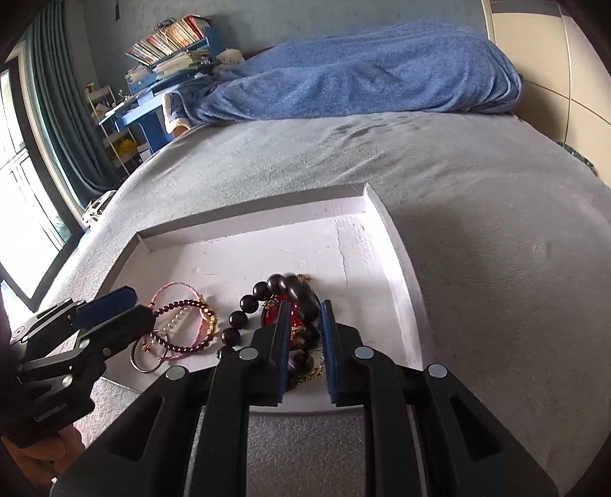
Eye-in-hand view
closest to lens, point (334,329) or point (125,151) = point (334,329)
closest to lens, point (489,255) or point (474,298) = point (474,298)
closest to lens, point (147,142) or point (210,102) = point (210,102)
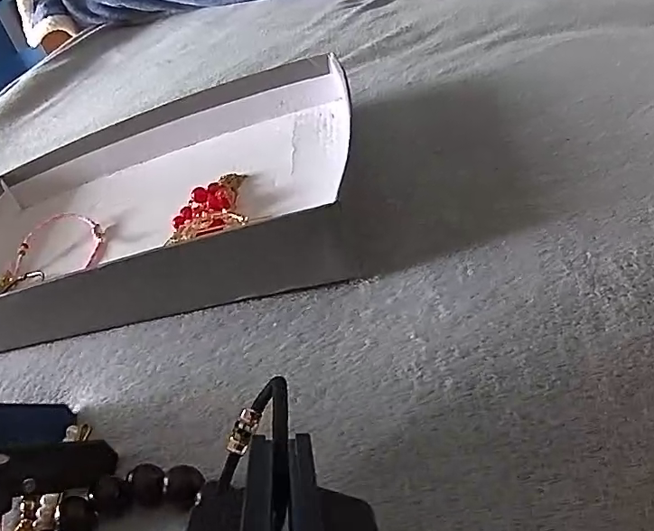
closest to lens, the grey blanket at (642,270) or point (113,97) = the grey blanket at (642,270)
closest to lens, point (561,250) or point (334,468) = point (334,468)
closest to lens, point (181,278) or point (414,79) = point (181,278)
